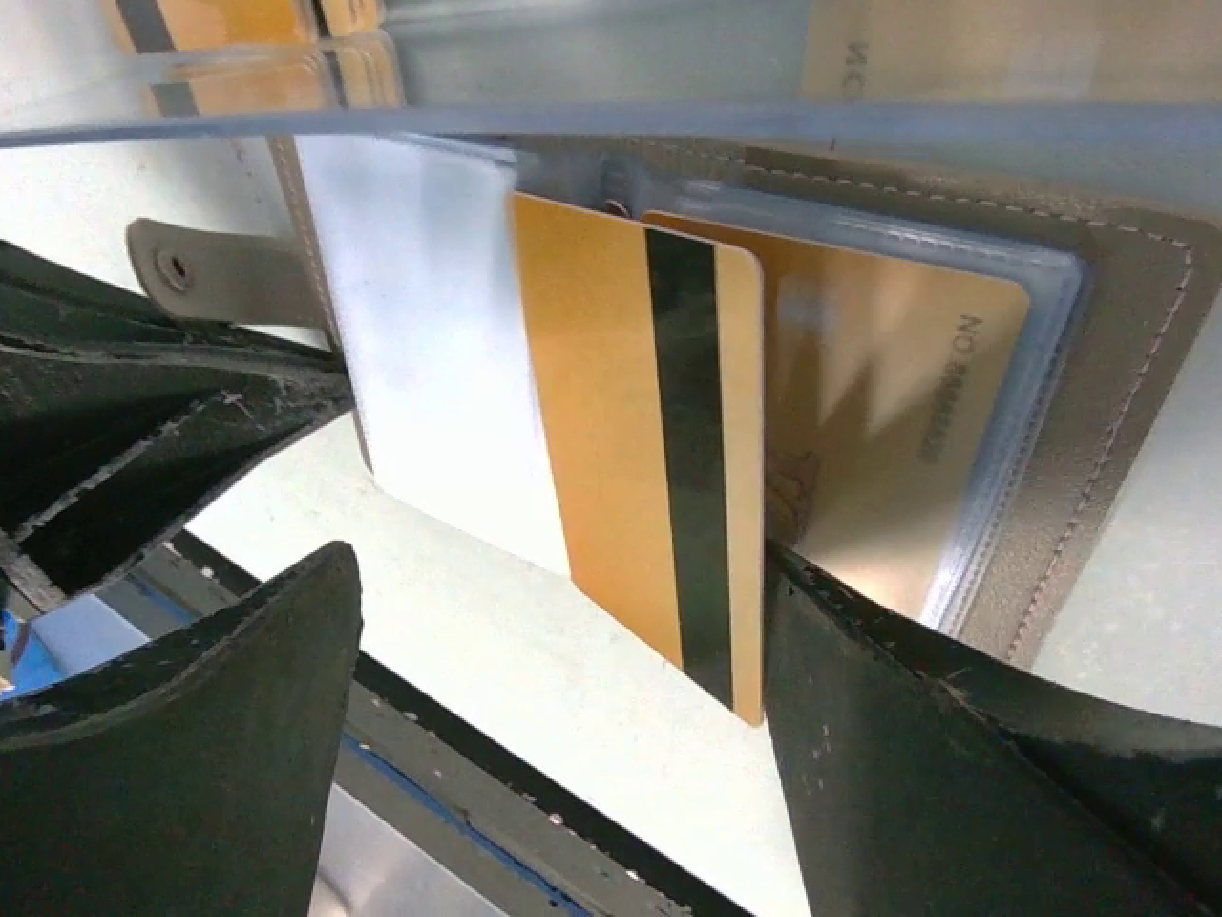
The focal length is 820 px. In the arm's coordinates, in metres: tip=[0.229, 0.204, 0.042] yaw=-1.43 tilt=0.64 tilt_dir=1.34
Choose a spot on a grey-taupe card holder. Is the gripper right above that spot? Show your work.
Grey-taupe card holder: pixel (1156, 344)
Going straight down, the gripper lands at: (585, 522)
Error right in the picture ≈ 0.072 m
Error up in the picture ≈ 0.054 m
Picture right, in the arm's axes = (cos(yaw), sin(yaw)) = (cos(-1.43), sin(-1.43)) = (0.140, -0.990)
Picture up, in the arm's axes = (-sin(yaw), cos(yaw)) = (0.990, 0.140)
Move = error right × picture right + error up × picture up = 0.072 × (0.140, -0.990) + 0.054 × (0.990, 0.140) = (0.064, -0.064) m
Target = tip + move = (0.229, 0.204) + (0.064, -0.064) = (0.293, 0.140) m
Length of the move = √(0.064² + (-0.064)²) = 0.091 m
Lined up (within 0.02 m)? 0.091 ≥ 0.02, so no
